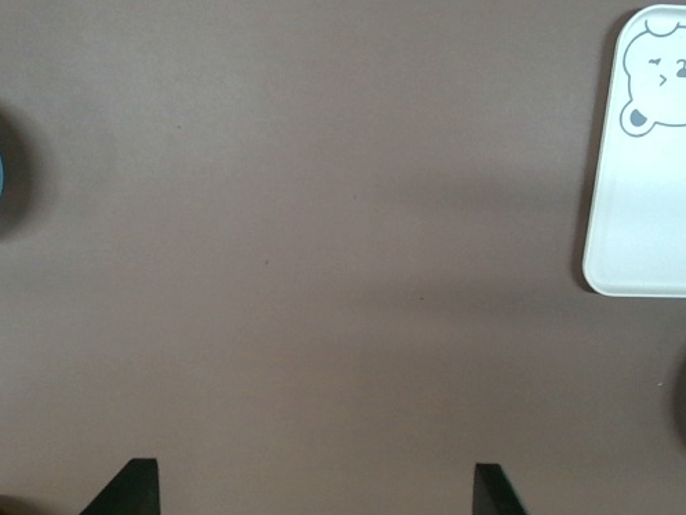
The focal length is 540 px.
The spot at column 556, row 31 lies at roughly 486 millimetres from the camera.
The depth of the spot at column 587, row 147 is 508 millimetres.
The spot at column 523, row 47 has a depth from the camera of 489 millimetres.
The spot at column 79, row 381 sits 543 millimetres from the camera.
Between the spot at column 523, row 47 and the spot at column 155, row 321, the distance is 434 millimetres.
